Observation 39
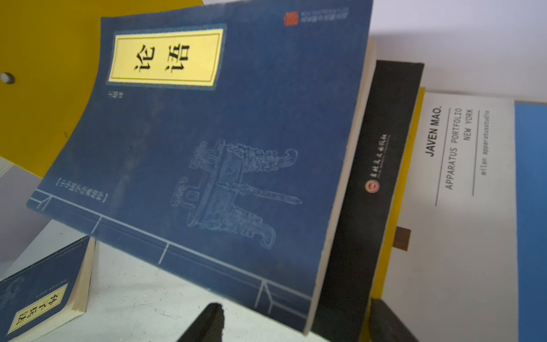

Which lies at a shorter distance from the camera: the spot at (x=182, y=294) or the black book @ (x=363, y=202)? black book @ (x=363, y=202)
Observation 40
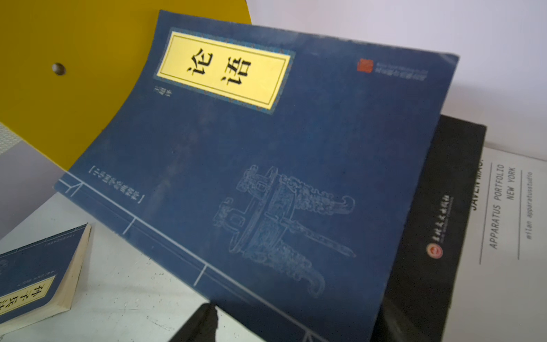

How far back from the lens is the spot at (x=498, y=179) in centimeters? 15.1
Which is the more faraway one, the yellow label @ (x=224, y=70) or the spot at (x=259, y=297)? yellow label @ (x=224, y=70)
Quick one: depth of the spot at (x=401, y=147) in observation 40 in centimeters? 9.3
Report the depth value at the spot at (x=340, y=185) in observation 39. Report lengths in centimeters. 9.1
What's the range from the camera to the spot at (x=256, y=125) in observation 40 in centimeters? 12.2
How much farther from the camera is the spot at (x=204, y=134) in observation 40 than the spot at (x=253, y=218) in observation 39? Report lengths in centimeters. 3.4
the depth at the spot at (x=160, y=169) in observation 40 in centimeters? 13.2
